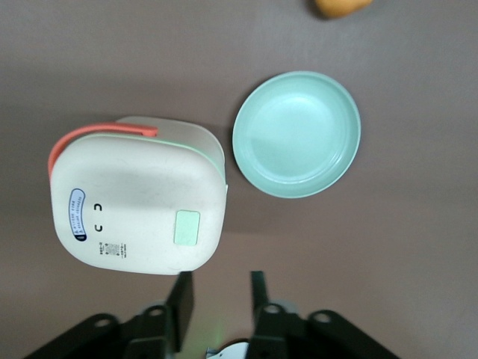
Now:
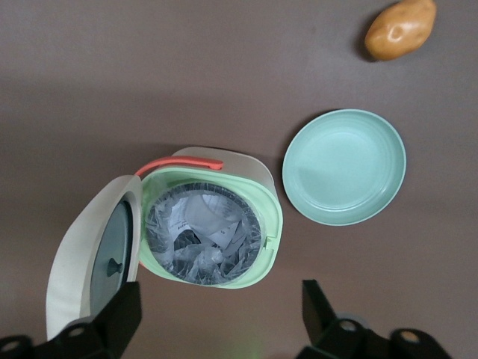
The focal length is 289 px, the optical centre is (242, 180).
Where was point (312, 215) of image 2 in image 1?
[266, 187]
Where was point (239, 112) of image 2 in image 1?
[183, 76]
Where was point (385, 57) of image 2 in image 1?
[336, 14]
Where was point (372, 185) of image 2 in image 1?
[327, 155]
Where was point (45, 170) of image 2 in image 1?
out of view
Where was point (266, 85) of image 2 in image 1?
[211, 46]
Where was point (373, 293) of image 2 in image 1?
[331, 265]
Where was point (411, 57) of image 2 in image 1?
[364, 16]
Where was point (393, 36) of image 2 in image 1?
out of view
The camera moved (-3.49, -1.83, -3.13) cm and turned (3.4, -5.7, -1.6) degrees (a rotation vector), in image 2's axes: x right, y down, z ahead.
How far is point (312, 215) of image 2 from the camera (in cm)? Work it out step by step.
Match in image 1: (266, 187)
Lens distortion: small
Without the rotation = (266, 187) rotated by (-3.4, 5.7, 1.6) degrees = (295, 206)
Parallax in x = 295 - 312 = -17 px
Pixels from centre = 295 - 242 = 53 px
Depth = (focal length × move right - pixels from centre × move ahead) / parallax = (289 × (-3.49) - 53 × (-3.13)) / (-17) = (-1008.61 - (-165.89)) / (-17) = -842.72 / (-17) = 49.6 cm
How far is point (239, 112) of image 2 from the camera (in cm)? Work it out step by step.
Match in image 1: (183, 76)
Lens distortion: small
Without the rotation = (183, 76) rotated by (-3.4, 5.7, 1.6) degrees = (216, 95)
Parallax in x = 216 - 239 = -23 px
Pixels from centre = 216 - 242 = -26 px
Depth = (focal length × move right - pixels from centre × move ahead) / parallax = (289 × (-3.49) - (-26) × (-3.13)) / (-23) = (-1008.61 - 81.38) / (-23) = -1089.99 / (-23) = 47.4 cm
